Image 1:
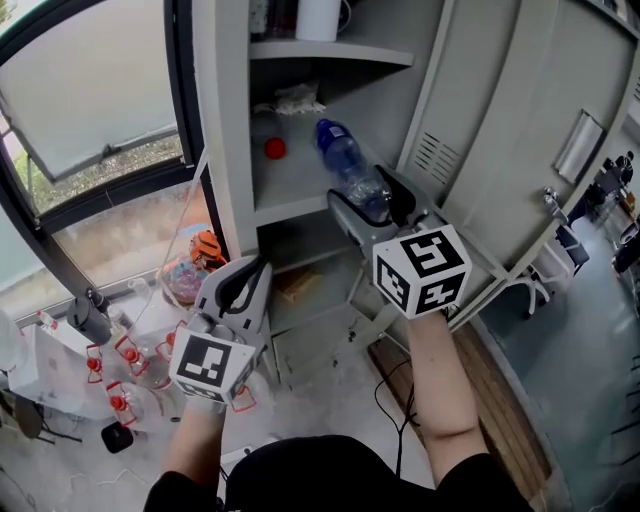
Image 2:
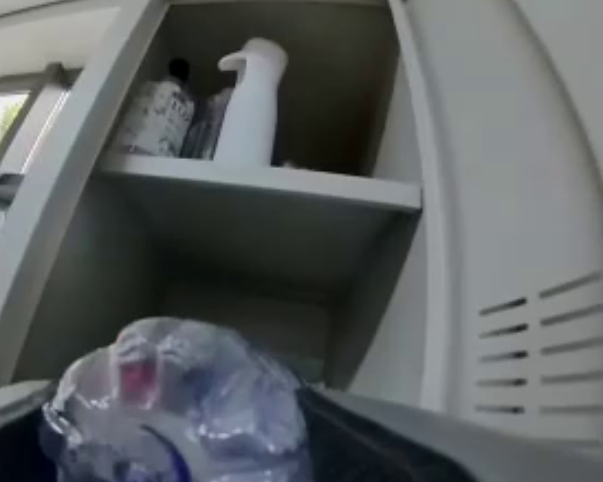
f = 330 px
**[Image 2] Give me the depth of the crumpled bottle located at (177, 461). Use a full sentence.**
The distance from the camera to the crumpled bottle located at (177, 461) is 7.9 centimetres.

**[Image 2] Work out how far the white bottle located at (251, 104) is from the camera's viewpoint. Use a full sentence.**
The distance between the camera and the white bottle located at (251, 104) comes out to 31.8 centimetres.

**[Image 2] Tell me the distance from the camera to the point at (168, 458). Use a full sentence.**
As far as I can tell, the point at (168, 458) is 7.8 centimetres from the camera.

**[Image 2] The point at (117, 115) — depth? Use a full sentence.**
The distance from the camera to the point at (117, 115) is 24.7 centimetres.

